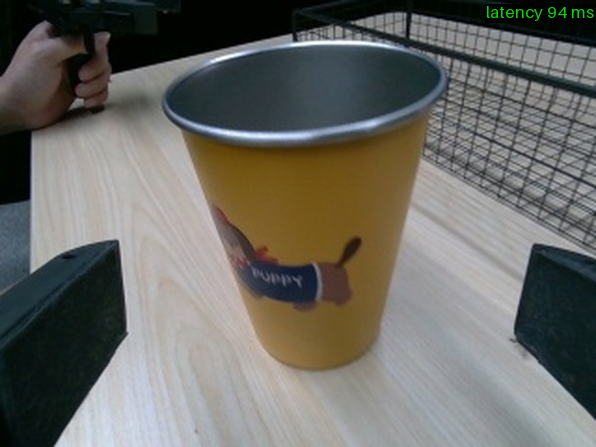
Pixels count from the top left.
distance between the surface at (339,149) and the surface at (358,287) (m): 0.06
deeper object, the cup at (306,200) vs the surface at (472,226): surface at (472,226)
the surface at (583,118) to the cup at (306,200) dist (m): 0.33
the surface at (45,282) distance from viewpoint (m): 0.07
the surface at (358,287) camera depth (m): 0.14
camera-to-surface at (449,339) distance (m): 0.18
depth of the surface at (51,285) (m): 0.07
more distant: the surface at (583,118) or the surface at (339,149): surface at (583,118)
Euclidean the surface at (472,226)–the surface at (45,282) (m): 0.22
